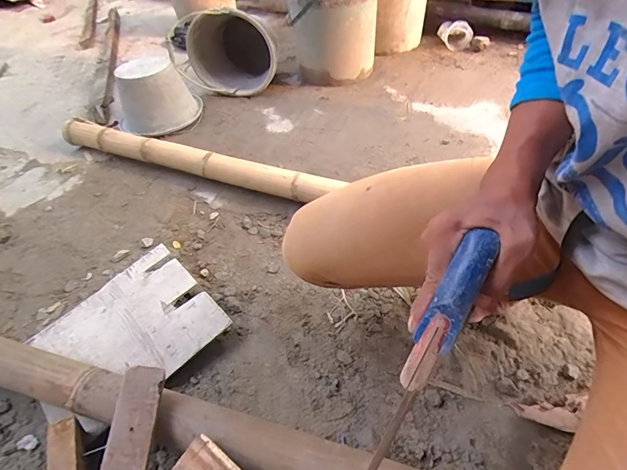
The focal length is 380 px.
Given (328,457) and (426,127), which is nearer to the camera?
(328,457)

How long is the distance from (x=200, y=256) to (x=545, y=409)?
2.188 feet

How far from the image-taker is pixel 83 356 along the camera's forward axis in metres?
0.66

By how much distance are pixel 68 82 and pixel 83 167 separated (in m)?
0.70

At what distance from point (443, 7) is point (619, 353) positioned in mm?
1380

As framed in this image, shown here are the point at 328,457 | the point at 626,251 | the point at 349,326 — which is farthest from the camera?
the point at 349,326

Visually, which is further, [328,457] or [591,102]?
[328,457]

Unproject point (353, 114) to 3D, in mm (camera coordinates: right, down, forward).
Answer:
(120, -361, 1138)

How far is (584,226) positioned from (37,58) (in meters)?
2.14

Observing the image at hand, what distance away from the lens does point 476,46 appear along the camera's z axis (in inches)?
52.16

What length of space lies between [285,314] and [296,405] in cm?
16.7

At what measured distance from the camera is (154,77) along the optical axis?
107.1 cm

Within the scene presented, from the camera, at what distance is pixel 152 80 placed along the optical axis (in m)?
1.07

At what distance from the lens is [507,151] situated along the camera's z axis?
1.192 feet

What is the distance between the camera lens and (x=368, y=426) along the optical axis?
566 mm

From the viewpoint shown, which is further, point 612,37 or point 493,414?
point 493,414

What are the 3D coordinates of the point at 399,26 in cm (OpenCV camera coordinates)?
(29.8, -72.5, 132.6)

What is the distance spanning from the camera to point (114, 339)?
0.67 meters

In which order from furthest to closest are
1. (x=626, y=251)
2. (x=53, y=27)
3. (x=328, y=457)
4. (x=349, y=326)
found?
(x=53, y=27) > (x=349, y=326) > (x=328, y=457) > (x=626, y=251)

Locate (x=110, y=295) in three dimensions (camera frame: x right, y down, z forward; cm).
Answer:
(-38.3, 11.4, 71.8)

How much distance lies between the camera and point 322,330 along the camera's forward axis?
2.217 feet

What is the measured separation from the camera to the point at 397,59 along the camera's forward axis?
1.36 m

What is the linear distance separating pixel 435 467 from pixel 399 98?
0.99 metres
